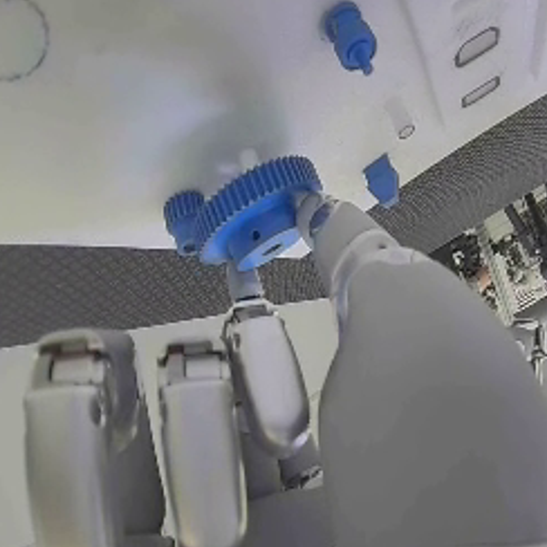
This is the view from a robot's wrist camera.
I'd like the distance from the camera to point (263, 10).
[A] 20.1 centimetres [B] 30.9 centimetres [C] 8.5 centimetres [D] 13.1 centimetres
C
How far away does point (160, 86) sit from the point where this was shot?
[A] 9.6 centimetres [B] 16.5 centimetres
A
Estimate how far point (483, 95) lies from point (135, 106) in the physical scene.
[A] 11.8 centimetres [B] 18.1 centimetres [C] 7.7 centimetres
B
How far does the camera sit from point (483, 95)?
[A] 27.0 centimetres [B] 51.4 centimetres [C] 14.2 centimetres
C
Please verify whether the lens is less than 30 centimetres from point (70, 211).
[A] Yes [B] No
A
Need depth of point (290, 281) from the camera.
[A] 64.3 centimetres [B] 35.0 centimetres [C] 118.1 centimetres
B
